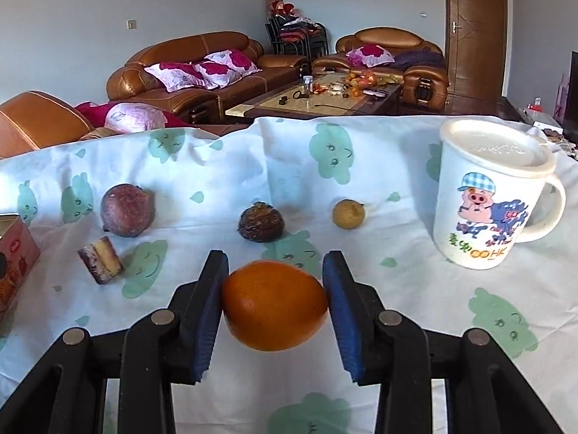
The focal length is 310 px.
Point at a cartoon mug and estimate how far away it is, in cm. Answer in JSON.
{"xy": [497, 171], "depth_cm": 15.3}
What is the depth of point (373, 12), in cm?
357.0
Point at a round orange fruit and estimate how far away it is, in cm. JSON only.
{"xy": [273, 303], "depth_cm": 9.3}
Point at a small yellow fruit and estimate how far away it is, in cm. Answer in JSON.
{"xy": [348, 214], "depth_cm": 25.1}
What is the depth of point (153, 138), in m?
0.307
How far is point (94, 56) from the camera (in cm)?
215.9
